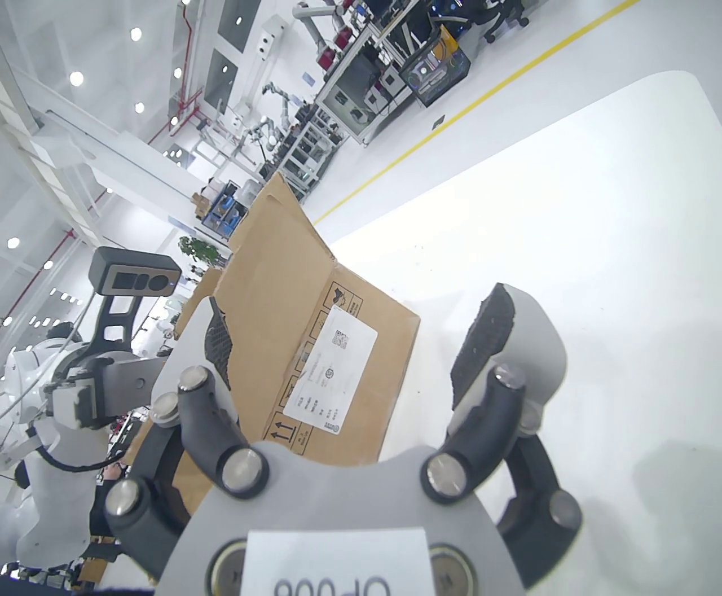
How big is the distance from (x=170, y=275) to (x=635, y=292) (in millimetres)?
410

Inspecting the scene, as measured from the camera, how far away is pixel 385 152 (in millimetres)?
2895

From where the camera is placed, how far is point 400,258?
20.27 inches

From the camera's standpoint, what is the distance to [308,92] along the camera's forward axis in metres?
5.604

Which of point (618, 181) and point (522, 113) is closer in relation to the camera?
point (618, 181)

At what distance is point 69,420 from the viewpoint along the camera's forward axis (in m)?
0.161

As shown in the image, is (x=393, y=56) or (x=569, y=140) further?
(x=393, y=56)

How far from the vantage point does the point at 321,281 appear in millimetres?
318

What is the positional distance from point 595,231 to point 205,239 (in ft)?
21.730

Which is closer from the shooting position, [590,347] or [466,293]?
[590,347]

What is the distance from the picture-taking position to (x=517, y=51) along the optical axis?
1.703 meters

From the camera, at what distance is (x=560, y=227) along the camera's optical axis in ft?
0.924

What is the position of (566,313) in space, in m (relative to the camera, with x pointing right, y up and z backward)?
(0.203, -0.023, -0.238)

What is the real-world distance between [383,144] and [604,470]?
3471 mm

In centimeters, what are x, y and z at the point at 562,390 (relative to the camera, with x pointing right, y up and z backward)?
(17.9, -8.4, -21.3)

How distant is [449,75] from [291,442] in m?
2.997

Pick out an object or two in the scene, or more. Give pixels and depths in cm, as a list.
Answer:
- label (330, 373): 31.1 cm

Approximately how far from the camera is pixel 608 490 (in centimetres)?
16.0
